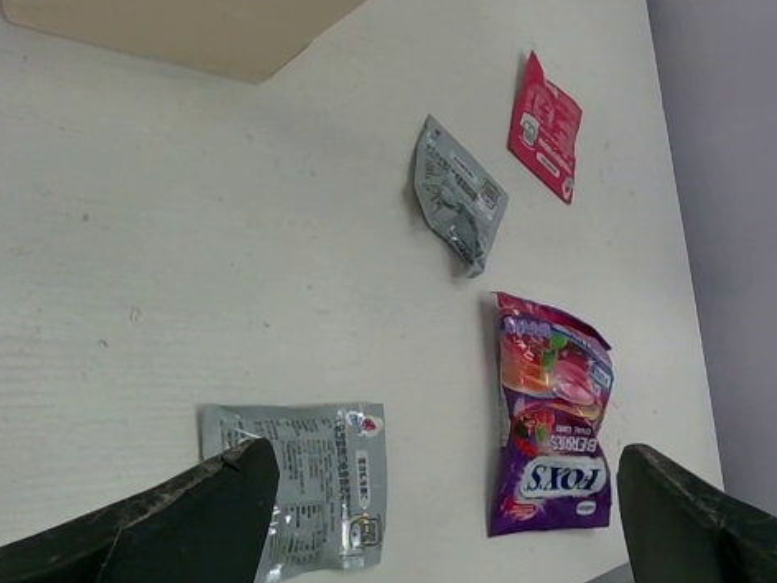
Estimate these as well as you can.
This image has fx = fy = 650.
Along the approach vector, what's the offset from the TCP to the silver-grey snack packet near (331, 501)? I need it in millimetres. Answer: The silver-grey snack packet near (331, 501) is 87 mm ahead.
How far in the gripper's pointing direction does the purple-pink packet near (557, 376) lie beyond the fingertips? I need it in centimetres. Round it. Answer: That'd be 22 cm.
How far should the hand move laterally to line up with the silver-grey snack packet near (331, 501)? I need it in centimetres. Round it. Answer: 7 cm left, more or less.
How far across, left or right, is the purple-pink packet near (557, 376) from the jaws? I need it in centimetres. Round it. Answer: Roughly 7 cm right.
